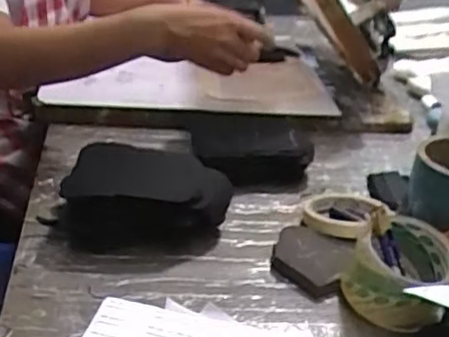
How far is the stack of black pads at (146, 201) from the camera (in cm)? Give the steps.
Endpoints: (60, 183), (228, 209)
True size ≈ 18.4 cm
Size in the image = √((228 − 60)² + (209 − 183)²) = 170 px
Focal length ≈ 610 px
Distance = focal length × true size ÷ size in the image = 610 × 18.4 ÷ 170 = 66.0 cm
